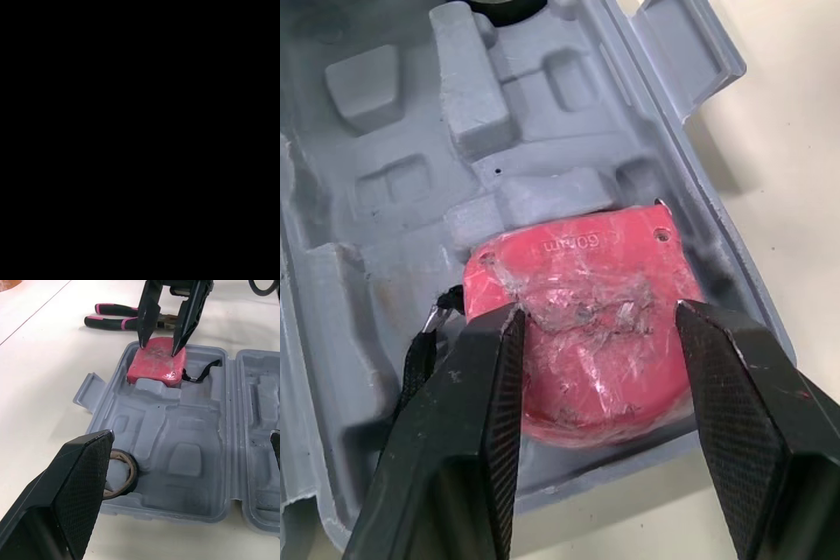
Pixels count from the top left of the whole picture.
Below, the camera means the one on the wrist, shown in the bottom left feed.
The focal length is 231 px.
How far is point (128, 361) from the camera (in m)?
0.263
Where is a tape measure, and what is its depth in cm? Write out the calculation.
Position in the image: (156, 361)
Endpoints: (133, 358), (184, 362)
Apparent size = sqrt((184 - 133)^2 + (362 - 358)^2) = 51 px
Real size: about 5.6 cm
Depth = focal length * real size / apparent size = 231 * 5.6 / 51 = 25.4 cm
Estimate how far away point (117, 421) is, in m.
0.212
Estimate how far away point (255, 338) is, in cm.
31.2
